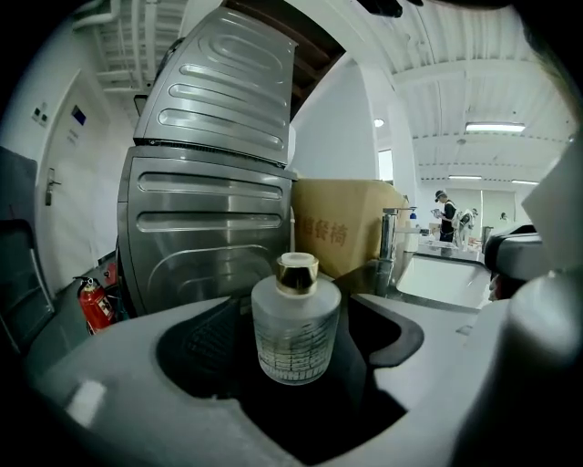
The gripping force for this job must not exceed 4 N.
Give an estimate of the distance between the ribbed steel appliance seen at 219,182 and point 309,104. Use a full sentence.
The actual distance between the ribbed steel appliance seen at 219,182 and point 309,104 is close to 177.0 cm.
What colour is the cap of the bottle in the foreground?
Gold
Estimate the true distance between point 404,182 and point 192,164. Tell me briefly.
Between point 404,182 and point 192,164, the distance is 198.7 cm.
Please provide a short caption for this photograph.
Bottle in a white-walled workspace
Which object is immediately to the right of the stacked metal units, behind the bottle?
A cardboard box
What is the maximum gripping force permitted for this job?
4 N
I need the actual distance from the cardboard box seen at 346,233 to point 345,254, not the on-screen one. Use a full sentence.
distance from the cardboard box seen at 346,233 to point 345,254 is roughly 9.0 cm
